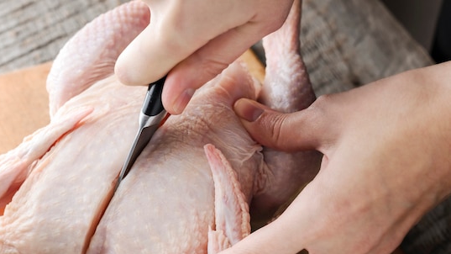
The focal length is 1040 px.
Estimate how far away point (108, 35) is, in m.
0.53
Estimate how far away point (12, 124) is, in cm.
59.7
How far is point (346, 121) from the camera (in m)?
0.48
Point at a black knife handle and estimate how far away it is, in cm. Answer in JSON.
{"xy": [154, 98], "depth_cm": 45.8}
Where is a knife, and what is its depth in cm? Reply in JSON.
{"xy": [146, 124], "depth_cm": 47.5}
